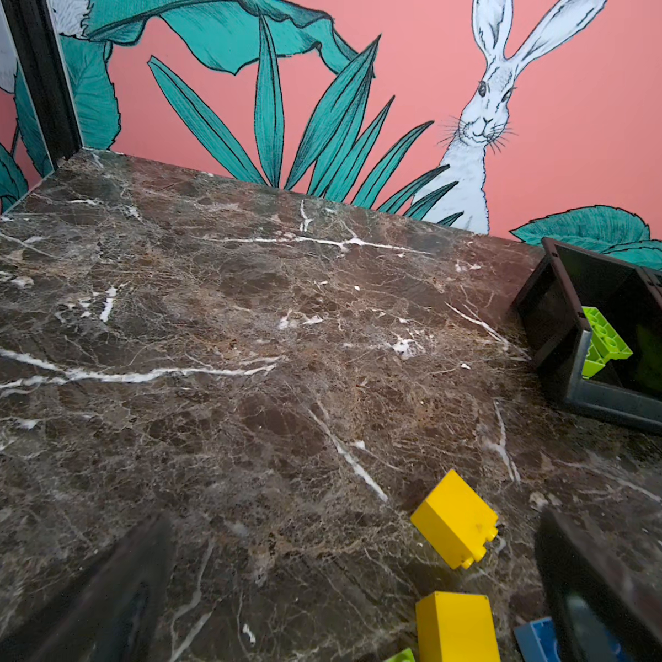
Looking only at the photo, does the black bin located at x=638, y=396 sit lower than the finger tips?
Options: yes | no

no

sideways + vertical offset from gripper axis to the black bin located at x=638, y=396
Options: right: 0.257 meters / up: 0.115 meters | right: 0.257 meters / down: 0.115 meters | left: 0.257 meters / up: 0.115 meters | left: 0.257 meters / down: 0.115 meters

right: 0.257 meters / down: 0.115 meters

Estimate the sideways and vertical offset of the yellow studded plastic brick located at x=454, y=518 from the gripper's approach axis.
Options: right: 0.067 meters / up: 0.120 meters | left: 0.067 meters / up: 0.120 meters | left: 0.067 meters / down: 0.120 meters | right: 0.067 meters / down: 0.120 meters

right: 0.067 meters / down: 0.120 meters

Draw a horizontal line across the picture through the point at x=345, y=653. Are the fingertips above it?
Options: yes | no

yes

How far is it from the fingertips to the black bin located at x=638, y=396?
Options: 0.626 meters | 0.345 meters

0.345 meters

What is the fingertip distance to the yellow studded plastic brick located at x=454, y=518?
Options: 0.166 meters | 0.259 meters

0.166 meters

